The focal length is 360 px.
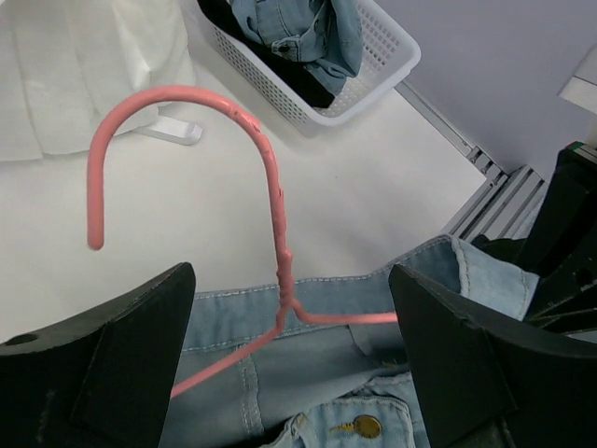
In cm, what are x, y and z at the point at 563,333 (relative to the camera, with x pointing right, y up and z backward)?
(16.3, -6.6, -22.1)

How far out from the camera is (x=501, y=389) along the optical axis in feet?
0.236

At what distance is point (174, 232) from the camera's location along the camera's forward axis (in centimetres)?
51.6

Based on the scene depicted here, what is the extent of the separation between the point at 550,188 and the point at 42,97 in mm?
488

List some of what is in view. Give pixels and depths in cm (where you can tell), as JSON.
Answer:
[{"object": "black skirt", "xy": [302, 86], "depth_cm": 56.6}, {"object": "pink hanger", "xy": [270, 177]}, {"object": "white basket", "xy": [373, 65], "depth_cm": 68.4}, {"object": "table", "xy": [187, 204], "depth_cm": 53.4}]

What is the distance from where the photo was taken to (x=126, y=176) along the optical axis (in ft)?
1.726

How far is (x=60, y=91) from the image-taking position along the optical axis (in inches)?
15.73

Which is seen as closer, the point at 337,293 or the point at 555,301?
the point at 555,301

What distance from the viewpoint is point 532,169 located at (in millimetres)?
720

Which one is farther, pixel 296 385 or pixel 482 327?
pixel 296 385

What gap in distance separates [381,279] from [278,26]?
1.390ft

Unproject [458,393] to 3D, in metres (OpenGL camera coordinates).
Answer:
(0.040, -0.042, -0.091)

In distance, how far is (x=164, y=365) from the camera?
11.6cm

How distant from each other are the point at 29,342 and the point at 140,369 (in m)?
0.033

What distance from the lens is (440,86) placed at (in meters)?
0.724

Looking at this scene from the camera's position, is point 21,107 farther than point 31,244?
No

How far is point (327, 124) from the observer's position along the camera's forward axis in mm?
514

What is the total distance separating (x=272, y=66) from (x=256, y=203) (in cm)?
20.5
